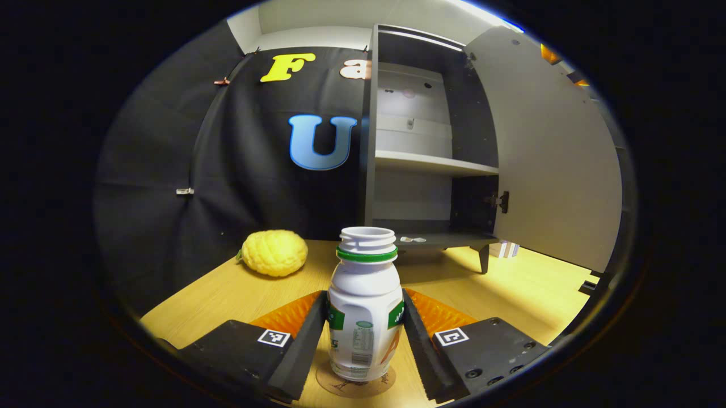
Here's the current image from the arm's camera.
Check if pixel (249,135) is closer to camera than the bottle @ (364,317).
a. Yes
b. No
b. No
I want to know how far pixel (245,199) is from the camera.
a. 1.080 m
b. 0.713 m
b. 0.713 m
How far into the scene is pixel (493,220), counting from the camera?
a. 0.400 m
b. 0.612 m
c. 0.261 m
a. 0.400 m
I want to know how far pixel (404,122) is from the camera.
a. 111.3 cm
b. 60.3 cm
b. 60.3 cm
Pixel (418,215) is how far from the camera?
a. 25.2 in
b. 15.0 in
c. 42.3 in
a. 25.2 in
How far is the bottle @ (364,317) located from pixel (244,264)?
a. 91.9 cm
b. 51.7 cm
b. 51.7 cm
